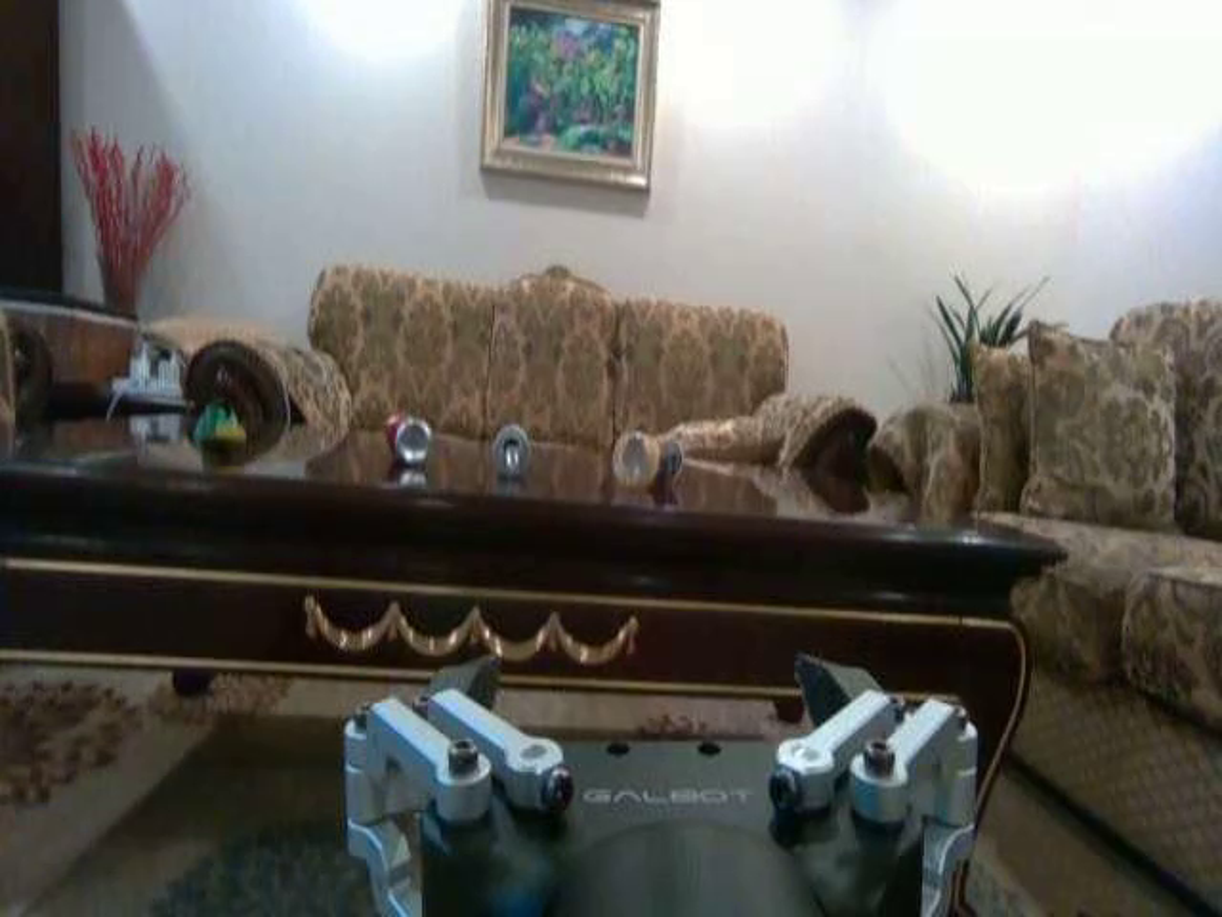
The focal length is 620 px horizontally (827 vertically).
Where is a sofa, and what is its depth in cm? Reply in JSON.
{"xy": [554, 365], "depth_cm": 266.0}
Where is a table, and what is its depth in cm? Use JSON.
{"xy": [573, 526], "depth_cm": 85.8}
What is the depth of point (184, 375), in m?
2.111
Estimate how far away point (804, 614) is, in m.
0.925
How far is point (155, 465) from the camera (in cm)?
83.7
